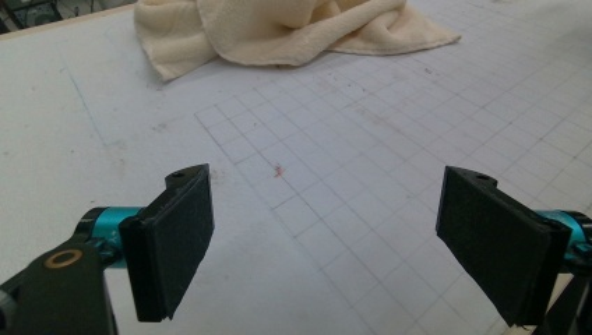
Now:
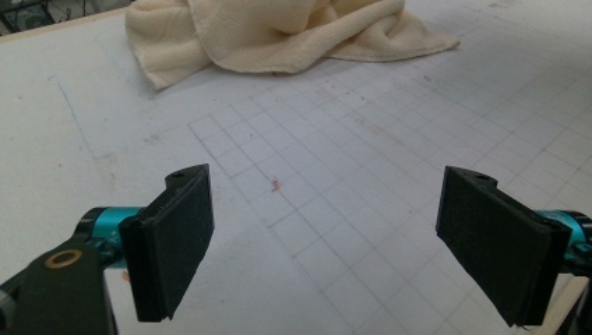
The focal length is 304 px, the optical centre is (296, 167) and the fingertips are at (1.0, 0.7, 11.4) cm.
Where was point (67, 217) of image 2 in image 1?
[80, 198]
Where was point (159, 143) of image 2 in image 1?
[167, 131]
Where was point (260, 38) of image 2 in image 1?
[264, 32]
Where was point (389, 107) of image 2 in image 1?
[390, 98]
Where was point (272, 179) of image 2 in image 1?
[275, 165]
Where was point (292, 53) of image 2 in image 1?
[296, 46]
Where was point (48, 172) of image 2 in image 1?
[61, 157]
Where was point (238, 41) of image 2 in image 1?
[243, 34]
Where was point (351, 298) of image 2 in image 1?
[349, 275]
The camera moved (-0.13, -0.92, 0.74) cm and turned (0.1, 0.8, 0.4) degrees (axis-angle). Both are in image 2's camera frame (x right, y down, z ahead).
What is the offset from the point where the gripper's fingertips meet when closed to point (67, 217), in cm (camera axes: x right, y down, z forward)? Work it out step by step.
Same point in image 1: (80, 198)
Lens distortion: small
With the camera's turn undone = (80, 198) rotated by (-0.1, -0.8, -0.4) degrees = (74, 200)
Shift in y = 200 - 217 = -17 px
Pixels from centre = 200 - 167 = 33 px
Depth = (focal length × move down - pixels from centre × move ahead) / shift = (304 × (-0.92) - 33 × 0.74) / (-17) = (-279.68 - 24.42) / (-17) = -304.1 / (-17) = 17.9 cm
Right of the camera = (x - centre x) × depth / focal length = (67 - 296) × 17.9 / 304 = -13.5 cm
Down from the camera = (y - centre y) × depth / focal length = (217 - 167) × 17.9 / 304 = 2.9 cm
Offset = (right, down, depth) - fingertips = (-13.5, 2.9, 17.9) - (1.0, 0.7, 11.4) = (-14.5, 2.2, 6.5) cm
Between the fingers? no
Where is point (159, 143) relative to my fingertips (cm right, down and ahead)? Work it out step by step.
Same point in image 1: (167, 131)
Lens distortion: small
With the camera's turn undone = (167, 131) rotated by (-0.1, -0.8, -0.4) degrees = (162, 132)
Shift in y = 132 - 143 = -11 px
Pixels from centre = 132 - 167 = -35 px
Depth = (focal length × move down - pixels from centre × move ahead) / shift = (304 × (-0.92) - (-35) × 0.74) / (-11) = (-279.68 - (-25.9)) / (-11) = -253.78 / (-11) = 23.1 cm
Right of the camera = (x - centre x) × depth / focal length = (159 - 296) × 23.1 / 304 = -10.4 cm
Down from the camera = (y - centre y) × depth / focal length = (143 - 167) × 23.1 / 304 = -1.8 cm
Offset = (right, down, depth) - fingertips = (-10.4, -1.8, 23.1) - (1.0, 0.7, 11.4) = (-11.4, -2.5, 11.7) cm
Between the fingers? no
